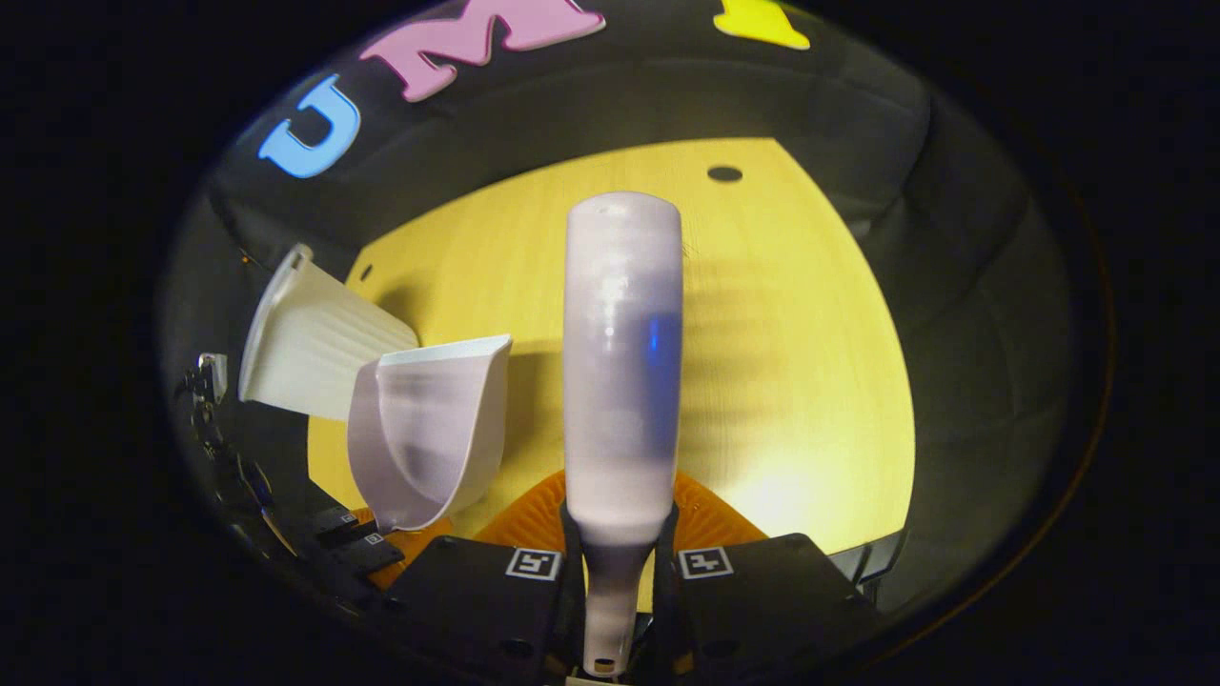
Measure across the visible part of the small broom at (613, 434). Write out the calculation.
Actual span ≈ 3.6 cm
Edges: (565, 433), (677, 436)
Span in pixels = sqrt((677 - 565)^2 + (436 - 433)^2) = 112 px
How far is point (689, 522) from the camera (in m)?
0.090
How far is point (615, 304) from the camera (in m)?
0.086
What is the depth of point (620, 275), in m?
0.086
